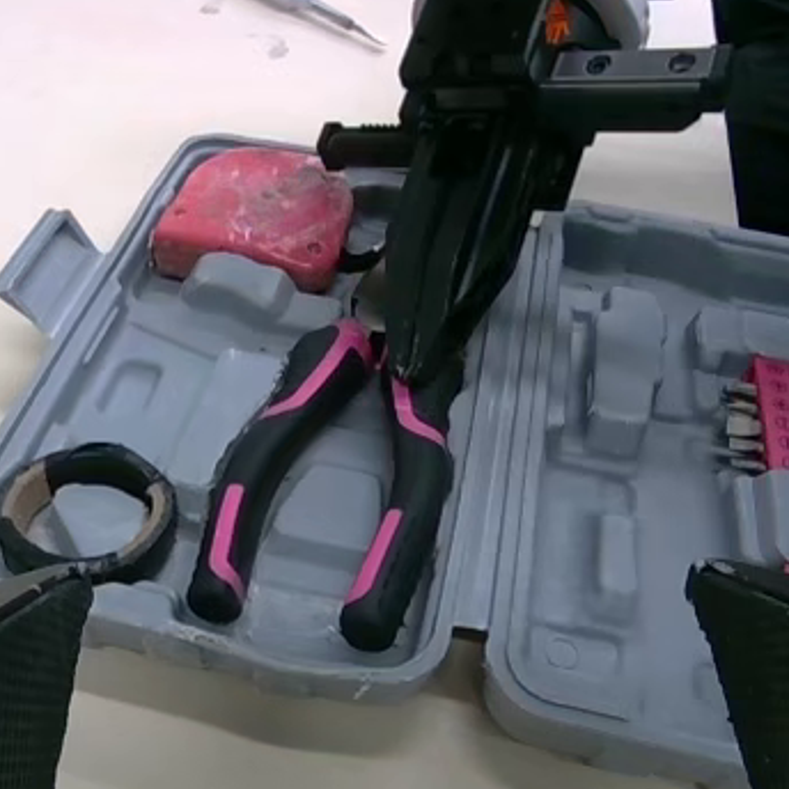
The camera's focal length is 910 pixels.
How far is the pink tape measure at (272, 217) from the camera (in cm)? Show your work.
Real span ~ 5.9 cm
Opposite edges: (165, 206), (350, 225)
Span in the image = sqrt((350 - 165)**2 + (225 - 206)**2) = 186 px
Distance = focal length * real span / span in the image = 910 * 5.9 / 186 = 28.9 cm
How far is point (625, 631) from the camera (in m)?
0.203
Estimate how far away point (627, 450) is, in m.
0.237
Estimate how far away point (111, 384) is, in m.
0.248
